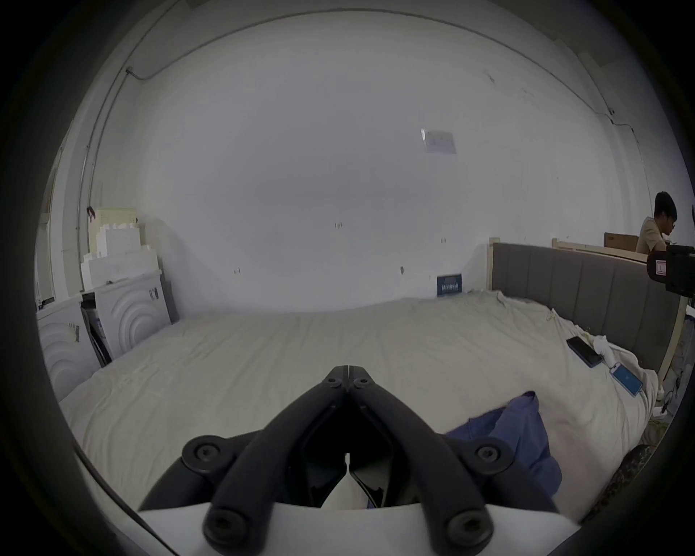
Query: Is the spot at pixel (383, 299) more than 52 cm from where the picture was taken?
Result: yes
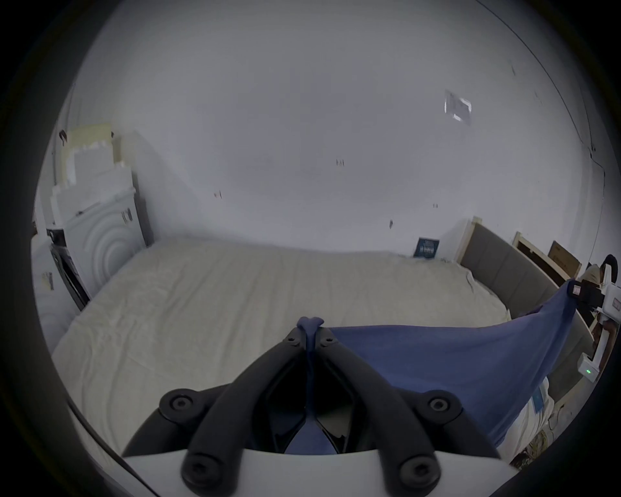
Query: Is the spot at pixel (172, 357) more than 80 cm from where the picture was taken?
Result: no
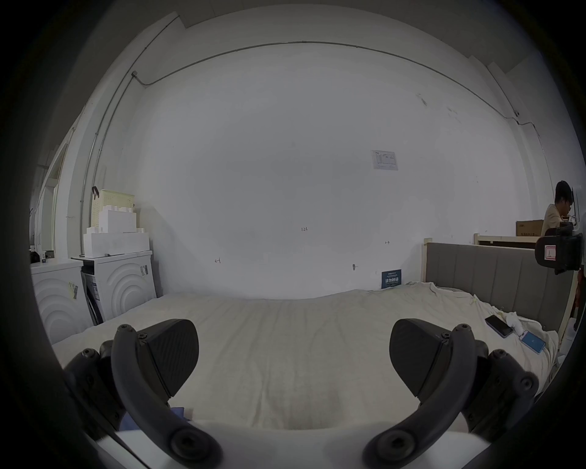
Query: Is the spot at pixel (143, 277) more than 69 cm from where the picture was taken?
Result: yes
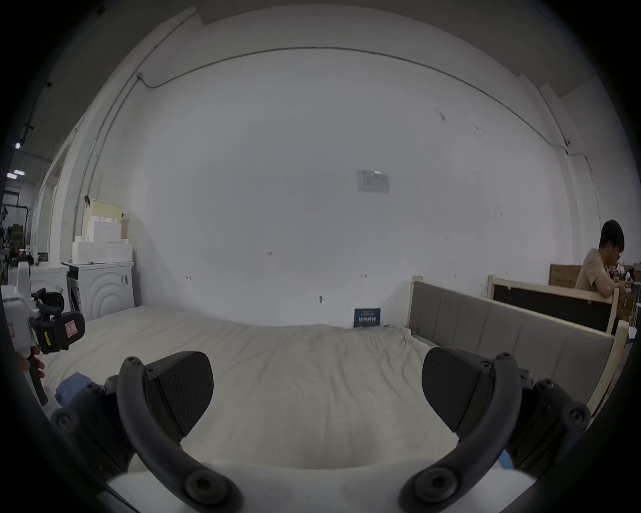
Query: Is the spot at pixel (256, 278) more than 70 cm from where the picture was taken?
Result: yes
